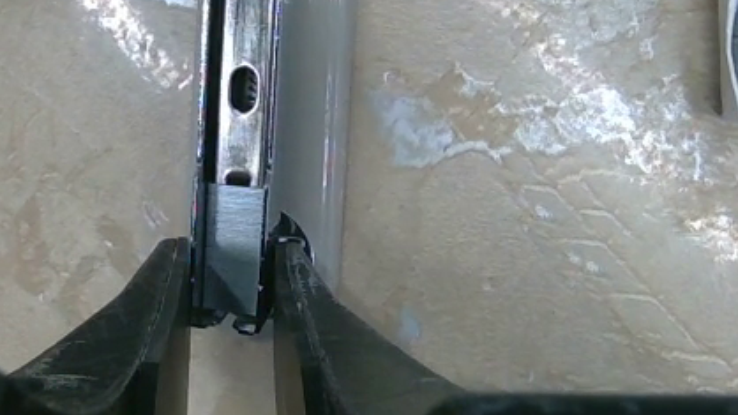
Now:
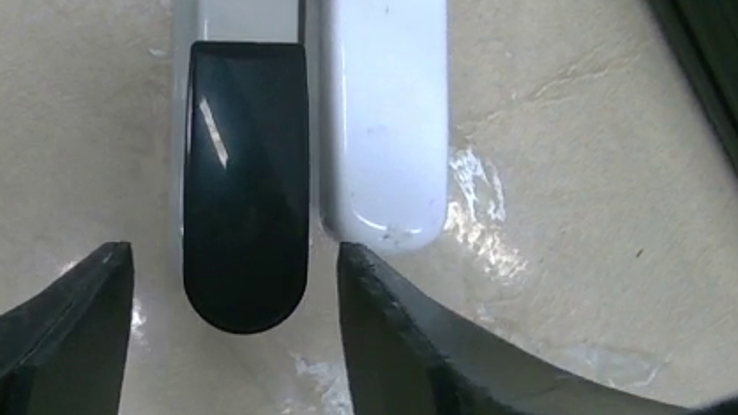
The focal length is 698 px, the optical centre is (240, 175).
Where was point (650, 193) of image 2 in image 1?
out of view
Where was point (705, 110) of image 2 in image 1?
out of view
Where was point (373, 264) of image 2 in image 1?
on the gripper
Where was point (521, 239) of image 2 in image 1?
out of view
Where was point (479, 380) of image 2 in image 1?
on the gripper
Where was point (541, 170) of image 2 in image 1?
out of view
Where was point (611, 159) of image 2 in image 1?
out of view
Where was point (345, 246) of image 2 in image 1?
on the gripper
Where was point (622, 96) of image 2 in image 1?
out of view
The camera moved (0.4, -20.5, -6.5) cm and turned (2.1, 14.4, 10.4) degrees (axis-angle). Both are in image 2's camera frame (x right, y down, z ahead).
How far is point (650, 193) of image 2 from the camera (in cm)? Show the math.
In image 1: out of view, so can't triangulate
Estimated depth ≈ 21.4 cm
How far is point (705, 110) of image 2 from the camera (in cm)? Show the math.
In image 1: out of view, so can't triangulate
Estimated depth ≈ 21.0 cm
